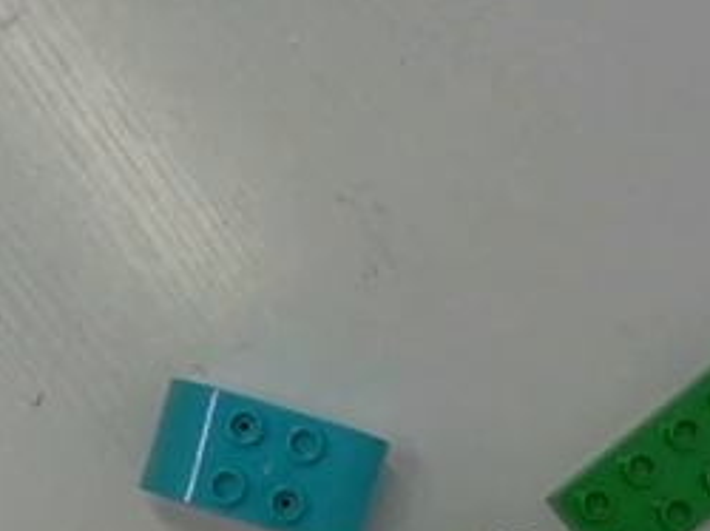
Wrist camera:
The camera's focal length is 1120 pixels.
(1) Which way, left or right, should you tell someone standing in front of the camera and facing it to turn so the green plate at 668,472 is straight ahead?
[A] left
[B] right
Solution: [A] left
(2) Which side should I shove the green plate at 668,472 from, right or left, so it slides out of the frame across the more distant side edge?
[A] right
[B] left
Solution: [A] right
